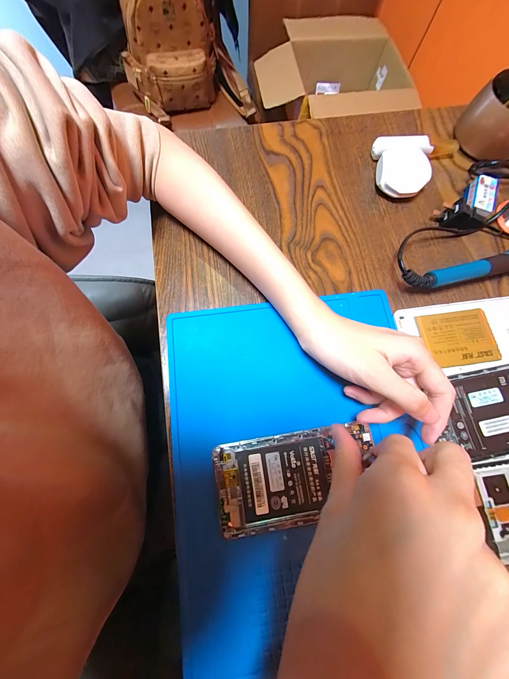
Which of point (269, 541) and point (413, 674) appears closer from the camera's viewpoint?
point (413, 674)

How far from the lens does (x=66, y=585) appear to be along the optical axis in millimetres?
205

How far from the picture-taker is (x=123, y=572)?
0.900 feet

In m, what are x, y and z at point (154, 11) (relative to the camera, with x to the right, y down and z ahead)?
(-0.225, -0.739, 0.538)

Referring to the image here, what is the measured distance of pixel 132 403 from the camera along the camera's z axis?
332 millimetres

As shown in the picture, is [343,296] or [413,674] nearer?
[413,674]

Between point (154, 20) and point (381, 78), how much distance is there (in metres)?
0.61

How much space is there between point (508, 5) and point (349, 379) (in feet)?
3.58

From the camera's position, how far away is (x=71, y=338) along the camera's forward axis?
231 mm

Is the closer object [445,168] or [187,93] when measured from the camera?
[445,168]

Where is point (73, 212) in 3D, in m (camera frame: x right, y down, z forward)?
(-0.142, -0.099, 0.187)

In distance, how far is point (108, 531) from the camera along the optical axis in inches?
10.44

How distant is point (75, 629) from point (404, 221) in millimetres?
507

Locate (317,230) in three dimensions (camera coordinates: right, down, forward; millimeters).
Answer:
(72, -125, 275)

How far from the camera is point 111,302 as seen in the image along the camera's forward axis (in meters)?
0.44

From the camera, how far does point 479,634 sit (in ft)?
0.25

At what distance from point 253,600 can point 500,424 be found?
257mm

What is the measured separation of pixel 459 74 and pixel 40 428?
4.250ft

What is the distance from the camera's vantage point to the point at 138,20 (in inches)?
21.62

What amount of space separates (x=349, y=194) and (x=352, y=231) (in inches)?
2.08

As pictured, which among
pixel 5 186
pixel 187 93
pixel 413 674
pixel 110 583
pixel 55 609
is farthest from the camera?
pixel 187 93

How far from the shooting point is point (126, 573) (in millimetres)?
280

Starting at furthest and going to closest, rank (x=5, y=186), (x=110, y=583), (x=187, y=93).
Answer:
(x=187, y=93)
(x=110, y=583)
(x=5, y=186)
